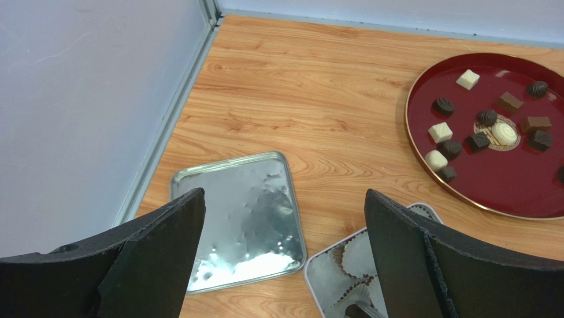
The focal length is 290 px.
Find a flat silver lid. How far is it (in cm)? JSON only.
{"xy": [238, 212], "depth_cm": 42.9}
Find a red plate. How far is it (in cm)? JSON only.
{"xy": [503, 179], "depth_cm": 42.5}
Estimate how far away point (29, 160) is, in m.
0.330
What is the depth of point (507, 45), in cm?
54.7
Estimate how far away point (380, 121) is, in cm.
48.7
